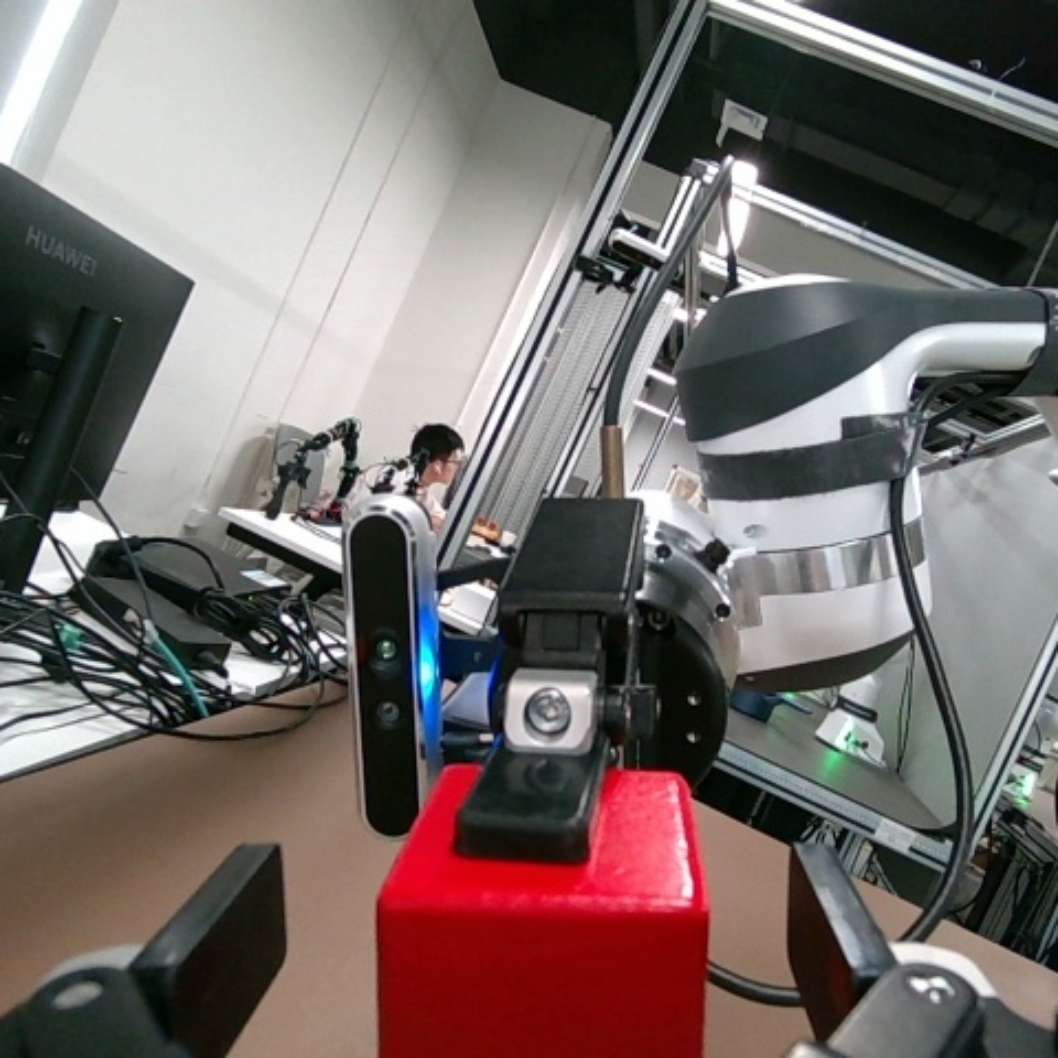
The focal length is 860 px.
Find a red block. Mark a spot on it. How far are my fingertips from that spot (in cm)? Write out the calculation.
Where the fingertips would meet: pixel (539, 861), depth ≈ 16.4 cm
Red block: pixel (505, 959), depth ≈ 12.9 cm
Forward = object depth − fingertip depth = 12.9 − 16.4 = -3.5 cm
Right of the fingertips ≈ -0.3 cm
Down from the fingertips ≈ 0.2 cm
Total distance = √(forward² + right² + down²) = √((-3.5)² + (-0.3)² + 0.2²) = 3.5 cm
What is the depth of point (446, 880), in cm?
13.3
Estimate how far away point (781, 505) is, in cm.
38.9
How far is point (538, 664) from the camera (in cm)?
16.5
